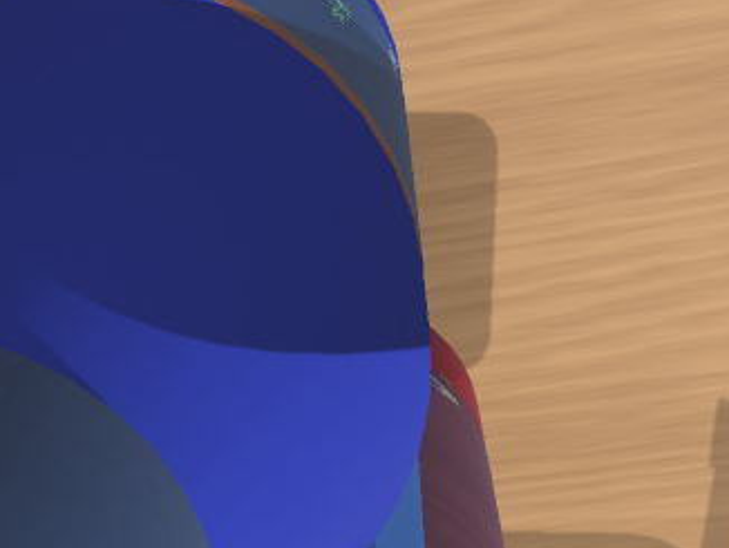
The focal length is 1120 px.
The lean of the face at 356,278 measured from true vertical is 29°.
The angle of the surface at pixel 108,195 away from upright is 29°.
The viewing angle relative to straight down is 22°.
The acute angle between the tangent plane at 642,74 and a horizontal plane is 0°.
